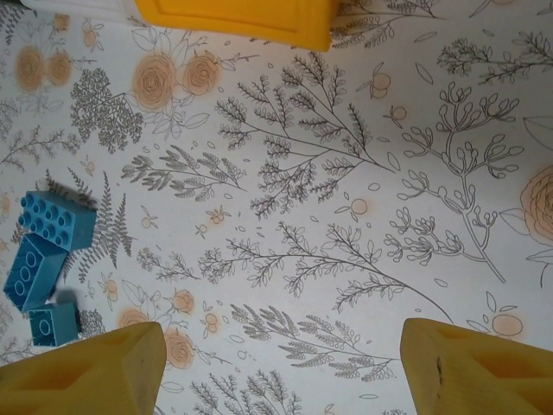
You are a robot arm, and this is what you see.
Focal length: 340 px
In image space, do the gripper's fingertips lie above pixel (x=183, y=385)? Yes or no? Yes.
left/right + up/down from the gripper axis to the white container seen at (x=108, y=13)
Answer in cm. Left: 11 cm / up: 9 cm.
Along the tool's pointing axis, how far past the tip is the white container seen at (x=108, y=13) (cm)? 18 cm.
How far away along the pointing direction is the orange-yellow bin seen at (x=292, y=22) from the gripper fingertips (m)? 0.12 m.
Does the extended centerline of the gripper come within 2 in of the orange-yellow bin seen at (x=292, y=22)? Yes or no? No.
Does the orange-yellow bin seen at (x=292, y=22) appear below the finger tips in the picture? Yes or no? No.
